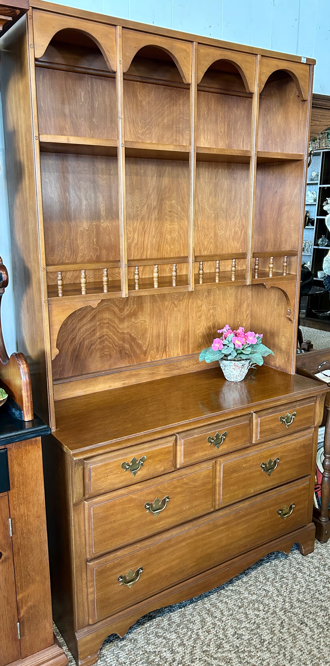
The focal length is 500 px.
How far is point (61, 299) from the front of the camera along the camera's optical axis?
1.77 m

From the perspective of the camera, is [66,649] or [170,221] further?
[170,221]

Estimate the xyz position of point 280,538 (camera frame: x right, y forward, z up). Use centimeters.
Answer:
(55, 239, -98)

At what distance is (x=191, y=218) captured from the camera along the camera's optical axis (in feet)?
6.81

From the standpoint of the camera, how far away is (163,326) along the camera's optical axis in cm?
242

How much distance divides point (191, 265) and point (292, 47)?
1403 millimetres

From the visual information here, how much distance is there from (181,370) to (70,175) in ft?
3.45

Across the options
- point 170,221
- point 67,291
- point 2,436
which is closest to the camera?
point 2,436

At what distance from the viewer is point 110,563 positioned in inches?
72.4

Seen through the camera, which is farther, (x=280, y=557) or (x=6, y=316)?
(x=280, y=557)

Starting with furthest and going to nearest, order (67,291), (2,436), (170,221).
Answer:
(170,221)
(67,291)
(2,436)

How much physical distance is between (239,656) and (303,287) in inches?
67.7

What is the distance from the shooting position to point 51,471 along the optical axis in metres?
1.91

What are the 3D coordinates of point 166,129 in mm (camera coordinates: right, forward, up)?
(5, 2203, 891)

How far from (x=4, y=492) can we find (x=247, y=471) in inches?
41.6

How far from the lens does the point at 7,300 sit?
2066 mm

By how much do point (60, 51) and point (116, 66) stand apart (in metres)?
0.28

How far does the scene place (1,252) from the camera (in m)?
2.04

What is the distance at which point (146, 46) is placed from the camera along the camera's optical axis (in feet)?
6.00

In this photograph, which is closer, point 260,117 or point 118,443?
point 118,443

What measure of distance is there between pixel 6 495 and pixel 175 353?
3.63ft

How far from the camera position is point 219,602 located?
85.2 inches

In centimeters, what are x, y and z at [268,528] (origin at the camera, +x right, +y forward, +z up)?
(48, 234, -91)
